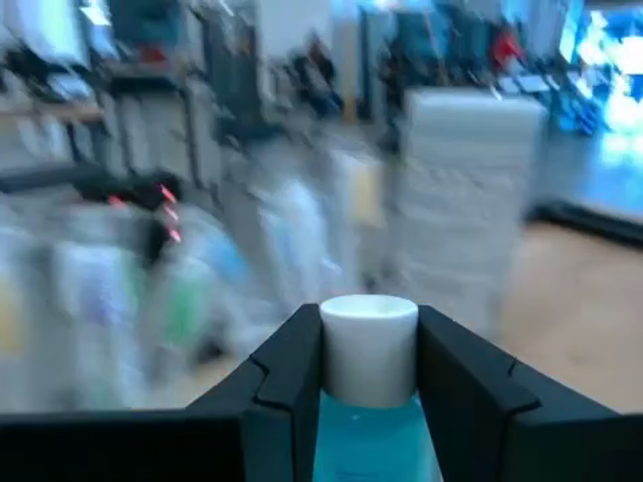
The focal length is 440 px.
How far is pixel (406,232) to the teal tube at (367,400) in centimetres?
30 cm

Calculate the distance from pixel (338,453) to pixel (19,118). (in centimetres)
246 cm

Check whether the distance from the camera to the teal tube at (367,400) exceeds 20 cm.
No

